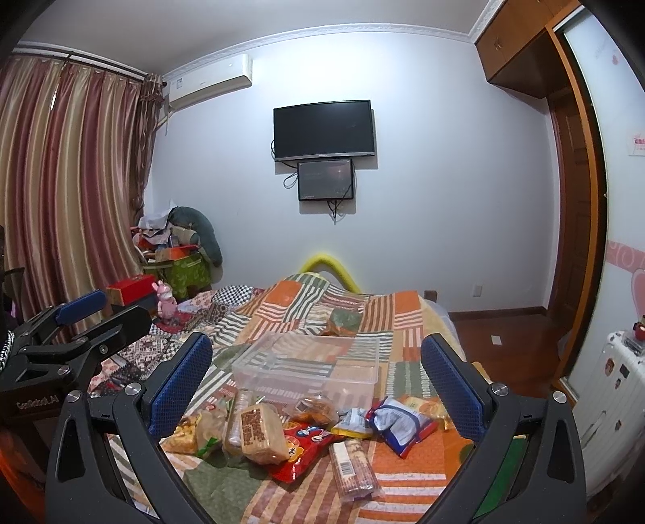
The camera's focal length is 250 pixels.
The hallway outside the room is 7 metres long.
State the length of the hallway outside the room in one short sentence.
The hallway is 7 metres long.

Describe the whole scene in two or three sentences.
This is a bedroom with a patchwork-covered bed, where a clear plastic bin sits behind a row of packaged snacks. Two dark screens hang on the pale wall, with an air conditioner and long curtains to the left and a wooden-framed doorway to the right. Two dark gripper arms with blue pads reach in from the lower corners.

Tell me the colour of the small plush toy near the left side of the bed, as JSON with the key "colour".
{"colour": "pink"}

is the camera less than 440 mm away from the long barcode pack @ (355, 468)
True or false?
true

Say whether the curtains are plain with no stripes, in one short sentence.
No, the curtains are striped.

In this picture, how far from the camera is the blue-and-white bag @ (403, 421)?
280 mm

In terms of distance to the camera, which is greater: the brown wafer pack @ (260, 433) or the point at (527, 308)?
the point at (527, 308)

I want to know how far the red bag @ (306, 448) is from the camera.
262 mm

